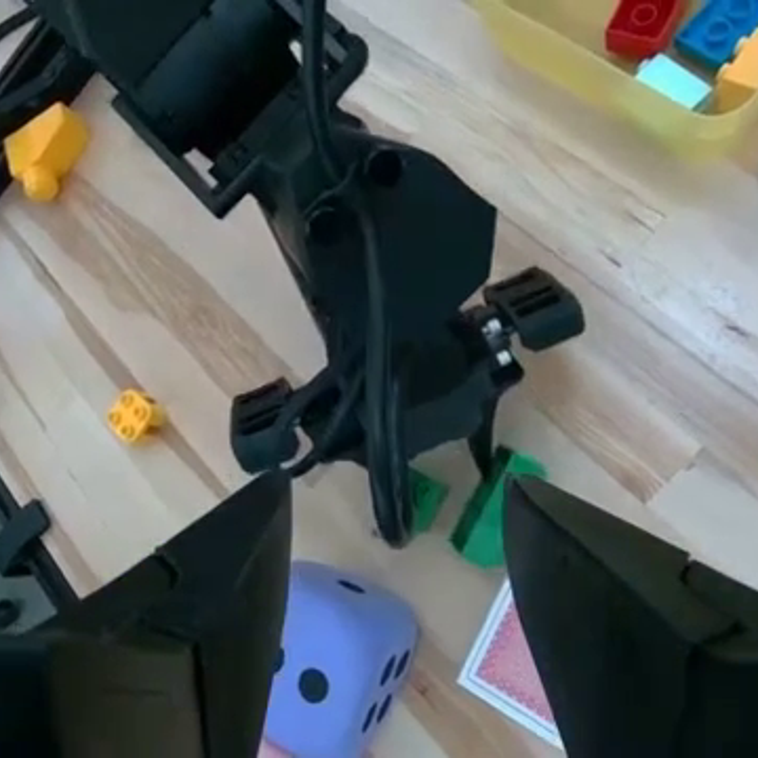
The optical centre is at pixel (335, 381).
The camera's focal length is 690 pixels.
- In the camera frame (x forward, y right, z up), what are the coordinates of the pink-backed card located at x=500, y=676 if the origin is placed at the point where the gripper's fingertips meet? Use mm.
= (253, 77, -139)
